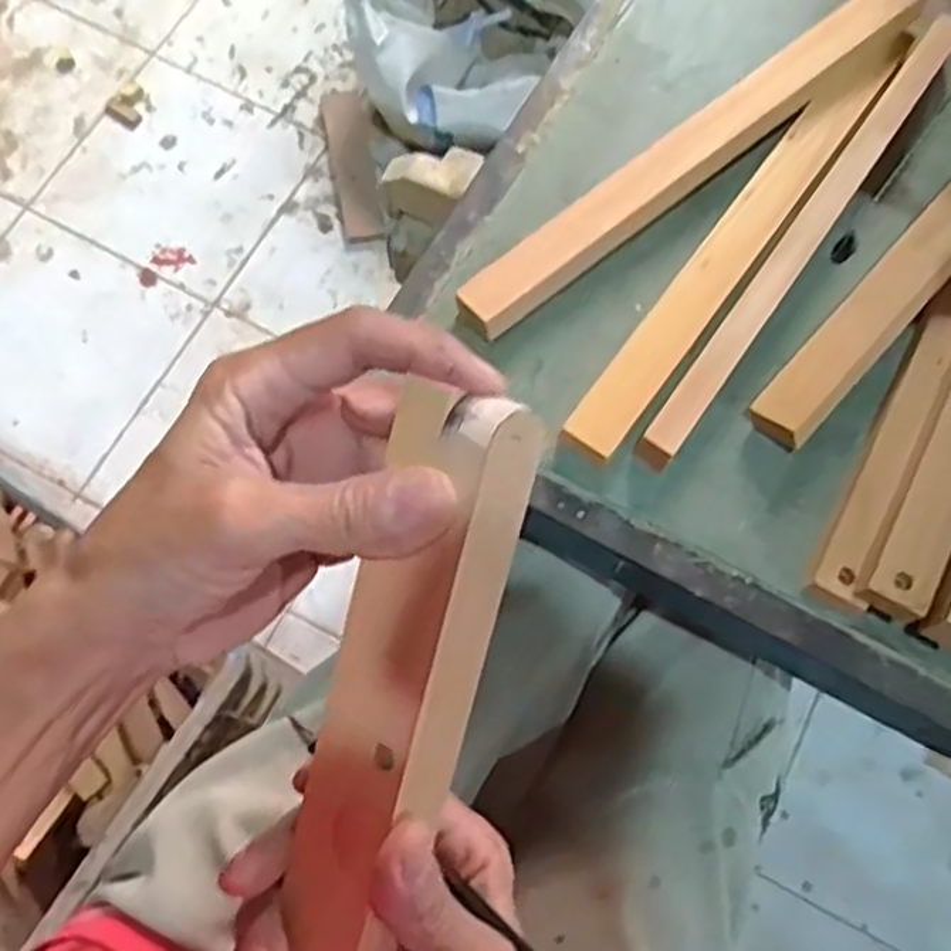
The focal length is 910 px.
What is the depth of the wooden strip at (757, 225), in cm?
44.8
